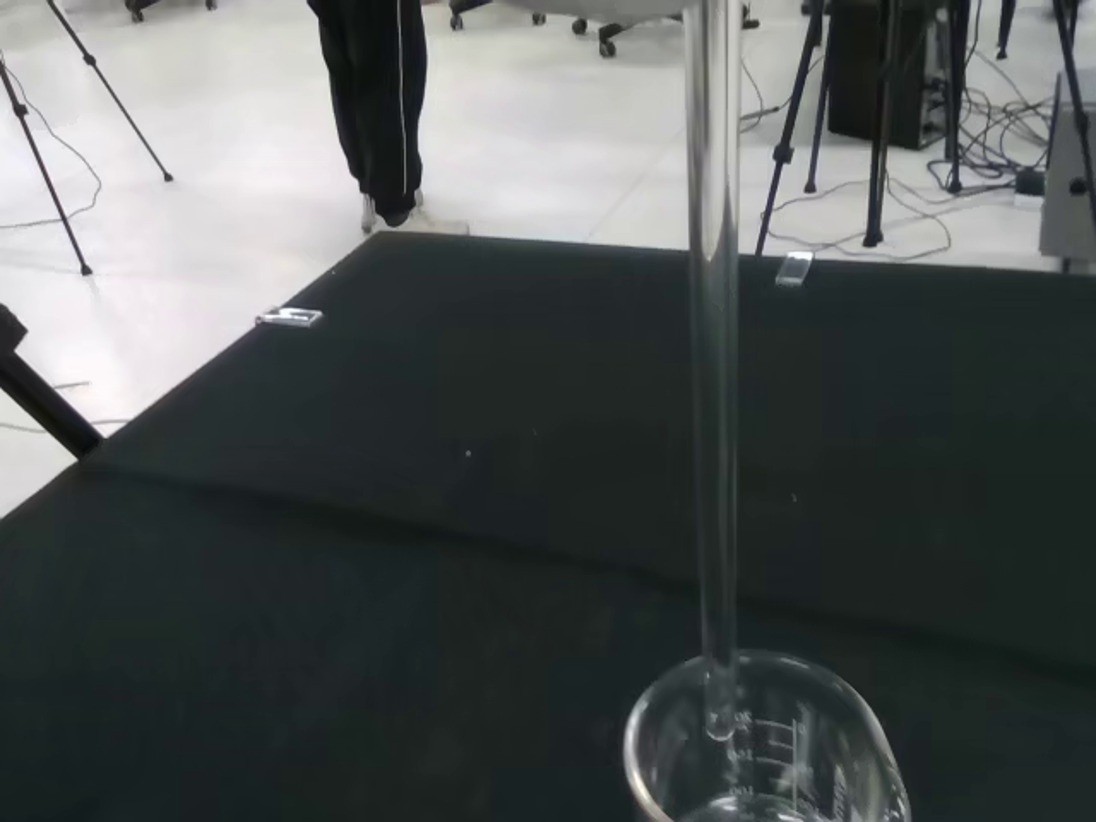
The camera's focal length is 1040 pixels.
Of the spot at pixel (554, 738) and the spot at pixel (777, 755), the spot at pixel (554, 738) is lower.
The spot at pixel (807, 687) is 9.5 cm above the tabletop.
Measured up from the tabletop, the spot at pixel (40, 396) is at 3.1 cm.
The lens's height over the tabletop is 32.5 cm.
